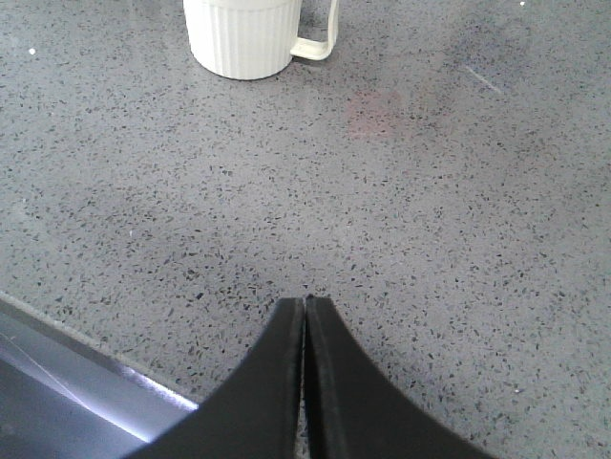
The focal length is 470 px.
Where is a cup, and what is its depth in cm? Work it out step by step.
Location: (241, 38)
Endpoints: (189, 39), (335, 39)
Size in the image = 335 - 189 = 146 px
Real size ≈ 9.8 cm
Distance = focal length · real size / size in the image = 470 · 9.8 / 146 = 31.5 cm
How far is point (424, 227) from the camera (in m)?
0.27
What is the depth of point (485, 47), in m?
0.38
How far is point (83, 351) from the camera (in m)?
0.21
